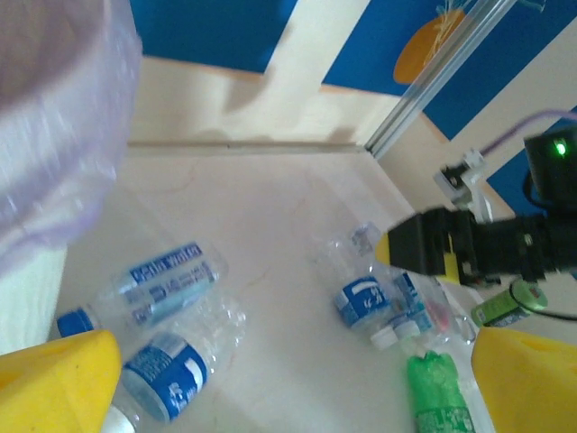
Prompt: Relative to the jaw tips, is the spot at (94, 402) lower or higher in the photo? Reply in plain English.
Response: The spot at (94, 402) is lower in the photo.

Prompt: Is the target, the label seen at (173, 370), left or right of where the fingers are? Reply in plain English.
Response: Left.

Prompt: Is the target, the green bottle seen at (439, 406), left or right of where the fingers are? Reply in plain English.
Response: Right.

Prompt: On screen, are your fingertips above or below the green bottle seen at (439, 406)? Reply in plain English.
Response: In the shot, the fingertips are above the green bottle seen at (439, 406).

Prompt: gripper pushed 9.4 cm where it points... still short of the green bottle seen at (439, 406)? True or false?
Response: True

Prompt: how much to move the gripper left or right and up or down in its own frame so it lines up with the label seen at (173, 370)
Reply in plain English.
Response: It's 9.8 cm left and 16.8 cm down.

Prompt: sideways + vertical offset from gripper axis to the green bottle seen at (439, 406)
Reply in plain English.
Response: Move 17.2 cm right and 30.5 cm down.

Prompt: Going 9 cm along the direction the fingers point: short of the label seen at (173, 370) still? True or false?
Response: True

